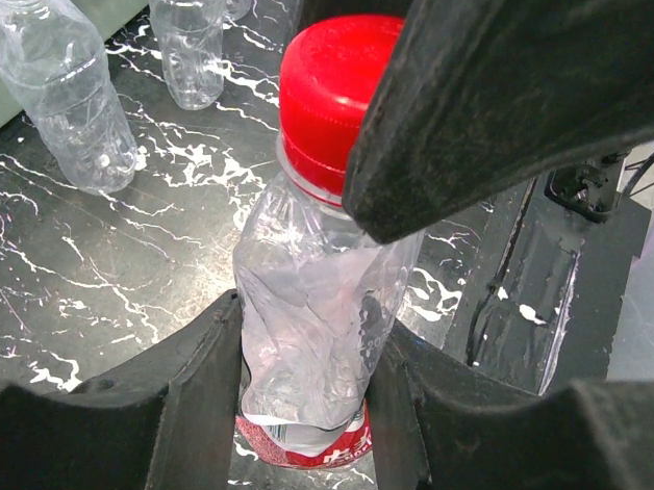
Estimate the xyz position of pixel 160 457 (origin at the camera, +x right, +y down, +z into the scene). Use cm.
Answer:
(-2.5, 3.2, 6.6)

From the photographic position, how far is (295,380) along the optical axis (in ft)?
0.363

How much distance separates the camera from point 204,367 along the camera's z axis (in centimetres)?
9.3

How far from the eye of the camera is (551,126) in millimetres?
58

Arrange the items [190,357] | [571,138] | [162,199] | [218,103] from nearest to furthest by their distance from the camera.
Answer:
[571,138] → [190,357] → [162,199] → [218,103]

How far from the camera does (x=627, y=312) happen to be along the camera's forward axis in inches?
17.52

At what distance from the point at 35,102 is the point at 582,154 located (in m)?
0.290

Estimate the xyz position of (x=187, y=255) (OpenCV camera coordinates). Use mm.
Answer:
(-118, 9, 377)

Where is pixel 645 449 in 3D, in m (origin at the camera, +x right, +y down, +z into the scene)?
(0.022, 0.015, 0.032)

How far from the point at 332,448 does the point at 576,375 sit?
36.6cm

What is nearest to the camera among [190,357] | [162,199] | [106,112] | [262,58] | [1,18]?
[190,357]

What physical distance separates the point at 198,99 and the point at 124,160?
95 millimetres

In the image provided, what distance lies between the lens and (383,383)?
0.345ft

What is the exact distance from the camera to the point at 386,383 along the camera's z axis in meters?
0.101

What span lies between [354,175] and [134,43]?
46.6 centimetres

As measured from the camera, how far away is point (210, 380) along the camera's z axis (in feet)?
0.323

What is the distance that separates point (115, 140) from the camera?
33.5 cm

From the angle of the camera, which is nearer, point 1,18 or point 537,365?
point 1,18

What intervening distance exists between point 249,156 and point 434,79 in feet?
1.271

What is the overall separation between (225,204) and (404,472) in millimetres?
343

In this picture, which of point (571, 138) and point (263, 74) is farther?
point (263, 74)

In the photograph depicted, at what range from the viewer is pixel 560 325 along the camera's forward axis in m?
0.426
